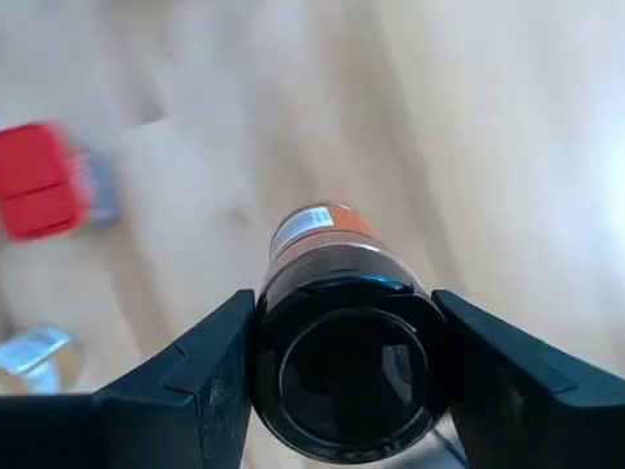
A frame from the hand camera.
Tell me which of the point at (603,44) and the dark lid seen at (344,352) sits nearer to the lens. dark lid seen at (344,352)
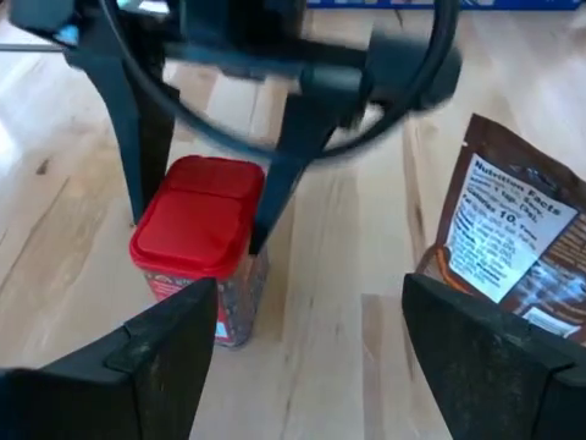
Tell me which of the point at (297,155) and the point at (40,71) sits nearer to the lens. point at (297,155)
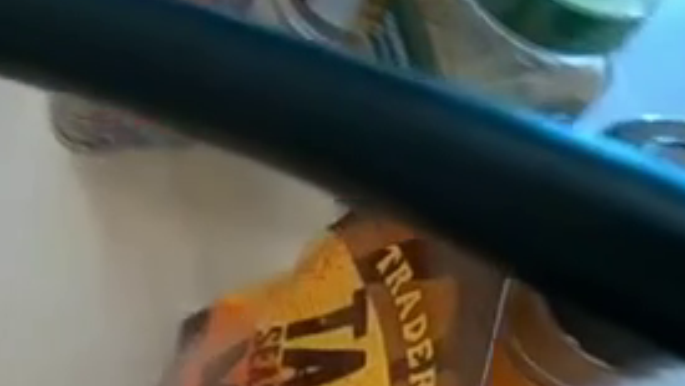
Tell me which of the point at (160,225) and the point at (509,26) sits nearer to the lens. point at (509,26)
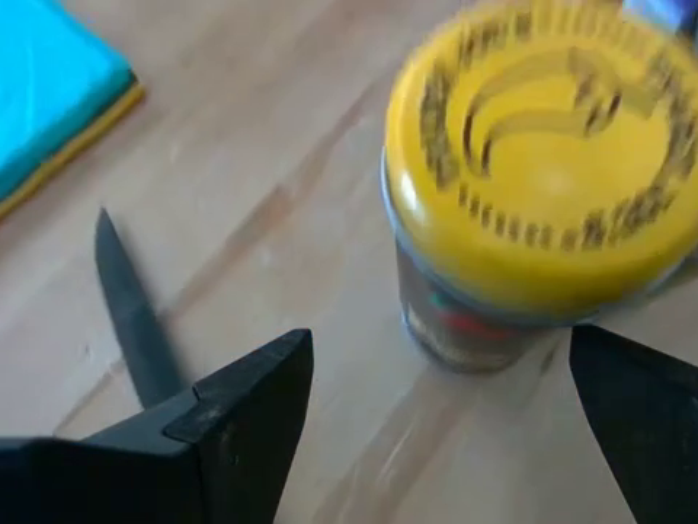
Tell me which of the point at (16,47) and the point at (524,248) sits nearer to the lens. point at (524,248)
